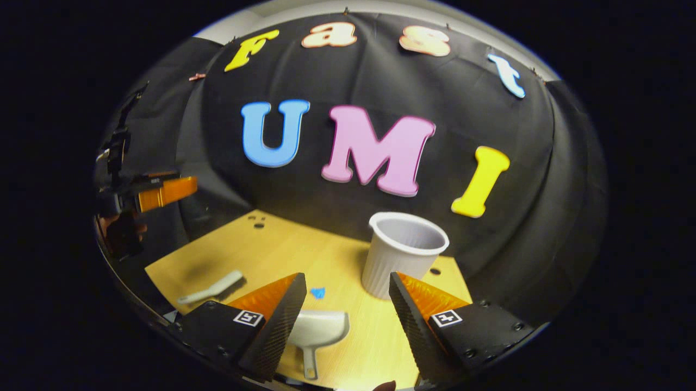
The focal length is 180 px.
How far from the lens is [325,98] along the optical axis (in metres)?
0.507

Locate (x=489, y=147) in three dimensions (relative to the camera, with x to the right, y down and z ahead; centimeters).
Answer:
(49.6, -20.8, 43.8)

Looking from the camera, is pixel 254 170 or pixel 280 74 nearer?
pixel 280 74

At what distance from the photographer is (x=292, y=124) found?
1.805 ft

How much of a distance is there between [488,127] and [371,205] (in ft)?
1.823

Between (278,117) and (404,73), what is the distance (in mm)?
494

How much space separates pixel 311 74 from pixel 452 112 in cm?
51.1

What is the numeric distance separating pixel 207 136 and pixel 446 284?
4.642 ft

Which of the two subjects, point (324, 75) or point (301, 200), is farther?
point (301, 200)

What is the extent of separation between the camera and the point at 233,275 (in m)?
0.354

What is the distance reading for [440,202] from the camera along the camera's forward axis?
569mm

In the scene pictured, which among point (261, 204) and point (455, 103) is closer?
point (455, 103)

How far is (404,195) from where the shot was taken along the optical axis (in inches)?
23.00

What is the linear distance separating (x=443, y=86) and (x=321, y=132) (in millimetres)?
474

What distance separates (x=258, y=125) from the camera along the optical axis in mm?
583

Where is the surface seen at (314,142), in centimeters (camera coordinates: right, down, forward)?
(-12.4, -23.3, 58.0)

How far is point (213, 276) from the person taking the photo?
37.1cm

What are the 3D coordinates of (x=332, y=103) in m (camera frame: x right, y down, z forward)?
(-0.057, -0.376, 0.516)

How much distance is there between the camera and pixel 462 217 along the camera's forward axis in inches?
22.37

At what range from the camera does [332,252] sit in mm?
653

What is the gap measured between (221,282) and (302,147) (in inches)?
22.23
